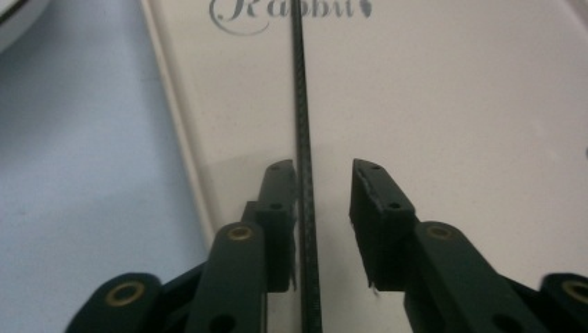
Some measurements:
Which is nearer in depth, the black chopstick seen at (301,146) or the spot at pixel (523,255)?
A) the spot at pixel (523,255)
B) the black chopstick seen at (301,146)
B
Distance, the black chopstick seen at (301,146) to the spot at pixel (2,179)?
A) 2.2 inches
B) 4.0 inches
B
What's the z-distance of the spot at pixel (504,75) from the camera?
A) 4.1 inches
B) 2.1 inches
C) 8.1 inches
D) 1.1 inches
C
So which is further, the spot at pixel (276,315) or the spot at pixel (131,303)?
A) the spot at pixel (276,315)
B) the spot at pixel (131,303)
A
